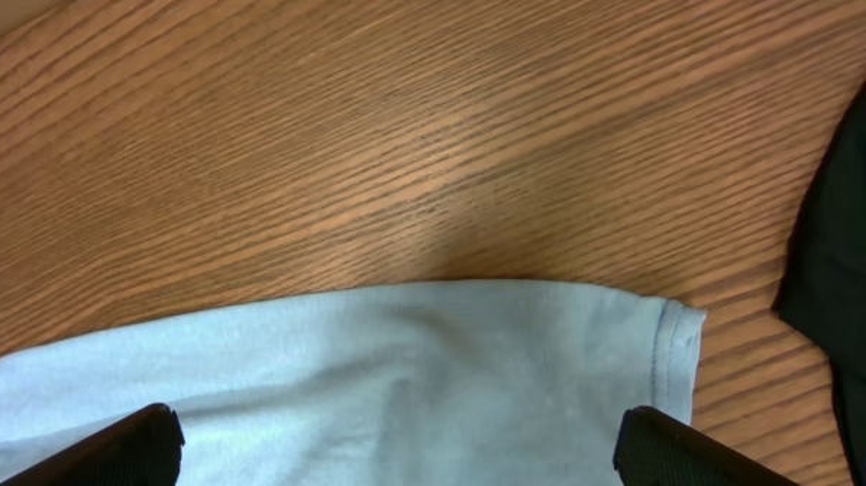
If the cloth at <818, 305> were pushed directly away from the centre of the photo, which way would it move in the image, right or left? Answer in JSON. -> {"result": "right"}
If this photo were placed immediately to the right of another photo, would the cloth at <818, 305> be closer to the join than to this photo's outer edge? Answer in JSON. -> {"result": "no"}
